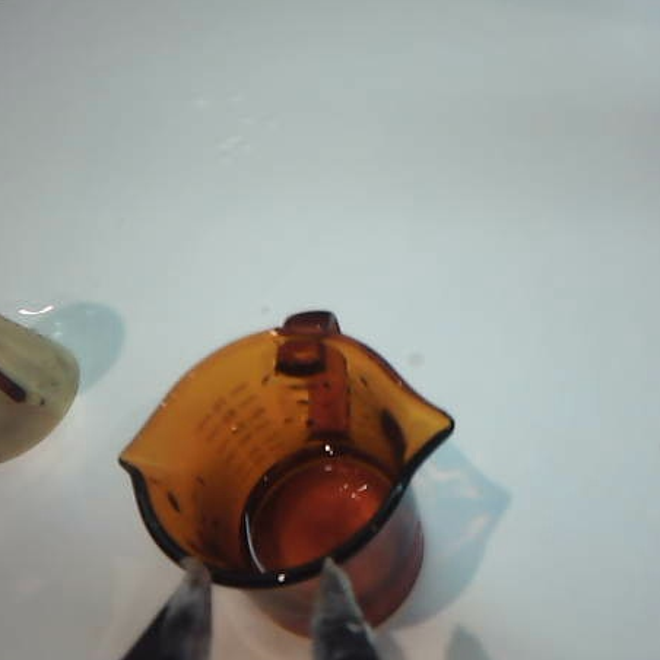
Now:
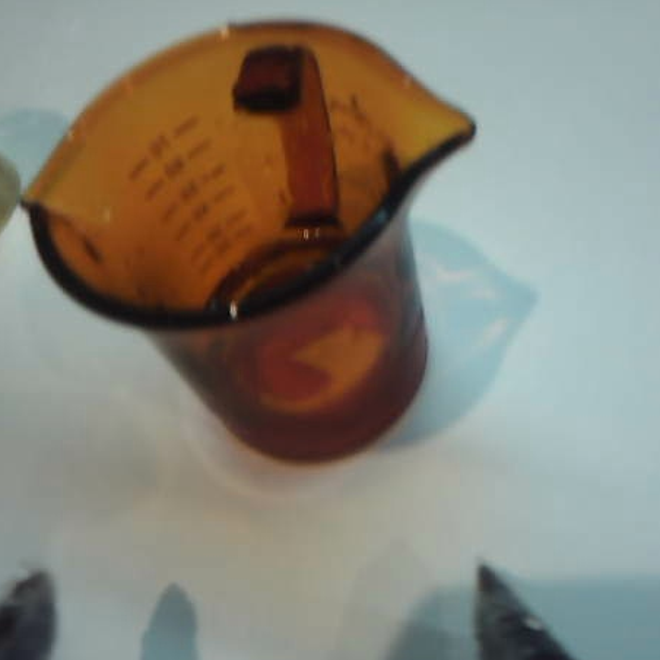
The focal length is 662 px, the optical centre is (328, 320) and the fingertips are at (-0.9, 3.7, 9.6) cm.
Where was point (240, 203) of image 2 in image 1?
[274, 429]
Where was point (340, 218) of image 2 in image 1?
[352, 437]
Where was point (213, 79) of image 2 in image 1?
[260, 359]
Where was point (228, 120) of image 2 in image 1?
[269, 380]
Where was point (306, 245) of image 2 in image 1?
[325, 455]
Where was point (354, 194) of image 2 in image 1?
[363, 429]
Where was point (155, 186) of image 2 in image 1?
[214, 431]
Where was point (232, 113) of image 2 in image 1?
[273, 376]
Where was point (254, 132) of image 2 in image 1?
[288, 385]
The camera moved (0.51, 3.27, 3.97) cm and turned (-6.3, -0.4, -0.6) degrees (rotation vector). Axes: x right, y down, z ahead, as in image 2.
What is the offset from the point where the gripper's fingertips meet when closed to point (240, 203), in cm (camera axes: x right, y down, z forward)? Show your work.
Match in image 1: (274, 429)
Lens distortion: small
With the camera's turn undone = (274, 429) rotated by (6.3, 0.4, 0.6) degrees = (279, 355)
Shift in y = 355 - 203 = 152 px
Pixels from centre = 355 - 320 = 35 px
Depth = (focal length * move down - pixels from centre * move ahead) / shift = (662 * 3.27 - 35 * 3.97) / 152 = (2164.74 - 138.95) / 152 = 2025.79 / 152 = 13.3 cm
Right of the camera = (x - centre x) * depth / focal length = (240 - 328) * 13.3 / 662 = -1.8 cm
Down from the camera = (y - centre y) * depth / focal length = (203 - 320) * 13.3 / 662 = -2.4 cm
From the fingertips = (right, down, depth) - fingertips = (-1.8, -2.4, 13.3) - (-0.9, 3.7, 9.6) = (-0.9, -6.1, 3.7) cm
Between the fingers? no
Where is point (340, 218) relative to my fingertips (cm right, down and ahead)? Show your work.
Match in image 1: (352, 437)
Lens distortion: small
With the camera's turn undone = (352, 437) rotated by (6.3, 0.4, 0.6) degrees = (355, 363)
Shift in y = 363 - 218 = 145 px
Pixels from centre = 363 - 320 = 43 px
Depth = (focal length * move down - pixels from centre * move ahead) / shift = (662 * 3.27 - 43 * 3.97) / 145 = (2164.74 - 170.71) / 145 = 1994.03 / 145 = 13.8 cm
Right of the camera = (x - centre x) * depth / focal length = (340 - 328) * 13.8 / 662 = 0.3 cm
Down from the camera = (y - centre y) * depth / focal length = (218 - 320) * 13.8 / 662 = -2.1 cm
From the fingertips = (right, down, depth) - fingertips = (0.3, -2.1, 13.8) - (-0.9, 3.7, 9.6) = (1.2, -5.8, 4.2) cm
Between the fingers? no
